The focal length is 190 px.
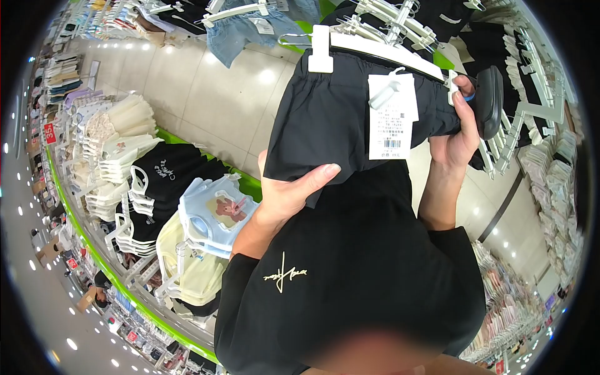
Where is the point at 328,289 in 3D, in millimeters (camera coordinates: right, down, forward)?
(37, 120, 201)

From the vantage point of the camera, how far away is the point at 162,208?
81.4 cm

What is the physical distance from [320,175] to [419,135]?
138mm

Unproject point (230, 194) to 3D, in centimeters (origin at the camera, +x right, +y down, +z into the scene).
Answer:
(-37.6, 3.9, 104.5)

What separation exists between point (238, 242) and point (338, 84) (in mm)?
371

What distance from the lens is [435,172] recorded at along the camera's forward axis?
0.873ft

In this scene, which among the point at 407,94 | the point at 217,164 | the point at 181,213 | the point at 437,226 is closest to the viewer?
the point at 407,94

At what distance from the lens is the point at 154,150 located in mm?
901

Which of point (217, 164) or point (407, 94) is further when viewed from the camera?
point (217, 164)

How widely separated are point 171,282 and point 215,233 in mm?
329

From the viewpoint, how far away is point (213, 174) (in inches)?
41.81

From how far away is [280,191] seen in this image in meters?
0.24

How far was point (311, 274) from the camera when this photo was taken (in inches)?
8.95

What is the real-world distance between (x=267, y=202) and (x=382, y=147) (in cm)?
16.5

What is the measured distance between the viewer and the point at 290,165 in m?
0.21

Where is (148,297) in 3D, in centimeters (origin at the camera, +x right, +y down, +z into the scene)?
(-76.9, 56.9, 64.6)

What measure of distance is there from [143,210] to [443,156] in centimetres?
119.2

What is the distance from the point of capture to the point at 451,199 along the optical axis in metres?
0.28

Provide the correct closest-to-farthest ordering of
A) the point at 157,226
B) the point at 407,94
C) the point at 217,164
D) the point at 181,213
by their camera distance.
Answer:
the point at 407,94 < the point at 181,213 < the point at 157,226 < the point at 217,164

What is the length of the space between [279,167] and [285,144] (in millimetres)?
26

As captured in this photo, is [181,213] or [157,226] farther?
[157,226]

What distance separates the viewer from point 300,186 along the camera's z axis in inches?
8.74
